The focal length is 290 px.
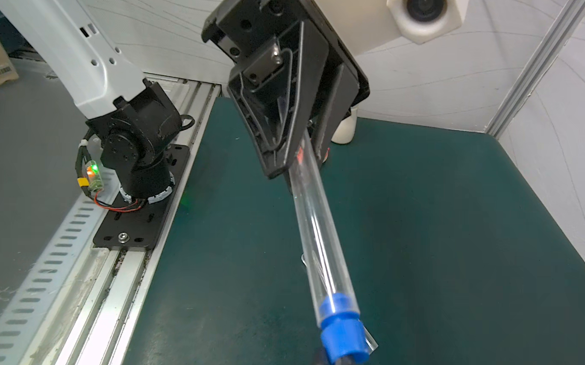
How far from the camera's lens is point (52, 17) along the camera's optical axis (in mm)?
315

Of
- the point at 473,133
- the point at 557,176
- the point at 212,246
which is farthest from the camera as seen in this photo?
the point at 473,133

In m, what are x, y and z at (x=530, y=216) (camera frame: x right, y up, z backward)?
(0.513, -0.068, -0.558)

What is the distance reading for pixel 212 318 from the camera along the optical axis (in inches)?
13.84

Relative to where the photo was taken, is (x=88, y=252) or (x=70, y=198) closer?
(x=88, y=252)

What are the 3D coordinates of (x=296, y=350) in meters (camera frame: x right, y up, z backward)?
(0.006, -0.187, -0.334)

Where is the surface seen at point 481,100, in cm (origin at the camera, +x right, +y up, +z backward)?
(48.4, 19.5, -69.4)

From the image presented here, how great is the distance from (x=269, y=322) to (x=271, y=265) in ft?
0.248

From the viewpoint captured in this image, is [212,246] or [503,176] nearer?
[212,246]

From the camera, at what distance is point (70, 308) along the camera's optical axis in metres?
0.346

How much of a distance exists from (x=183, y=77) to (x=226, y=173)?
321mm

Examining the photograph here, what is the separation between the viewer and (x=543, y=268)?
0.462 m

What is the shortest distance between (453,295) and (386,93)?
1.534 feet

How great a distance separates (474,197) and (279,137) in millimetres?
569

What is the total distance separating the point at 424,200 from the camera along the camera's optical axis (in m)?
0.547

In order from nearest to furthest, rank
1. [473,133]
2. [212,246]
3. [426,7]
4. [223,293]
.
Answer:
[426,7], [223,293], [212,246], [473,133]

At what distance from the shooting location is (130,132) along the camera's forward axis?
37.1 cm

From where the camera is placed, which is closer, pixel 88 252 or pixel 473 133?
pixel 88 252

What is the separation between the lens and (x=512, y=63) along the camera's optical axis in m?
0.635

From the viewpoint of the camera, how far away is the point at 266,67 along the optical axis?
0.194 metres

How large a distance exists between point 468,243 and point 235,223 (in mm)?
408

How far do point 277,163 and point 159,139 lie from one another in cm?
28.0

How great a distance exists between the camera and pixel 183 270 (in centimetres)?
39.2
